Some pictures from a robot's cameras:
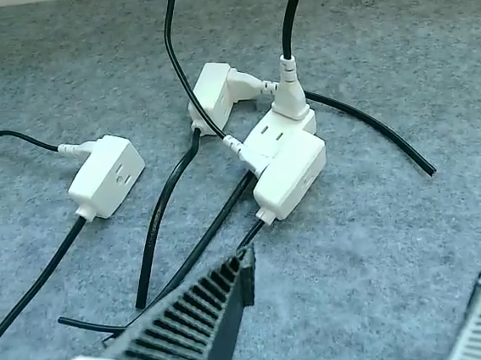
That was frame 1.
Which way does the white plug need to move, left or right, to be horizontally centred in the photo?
right
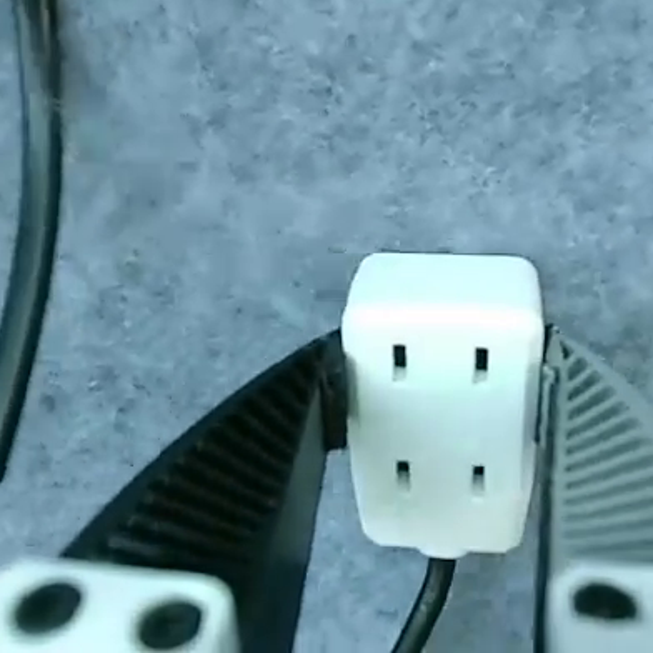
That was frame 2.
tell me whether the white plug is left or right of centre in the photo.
right
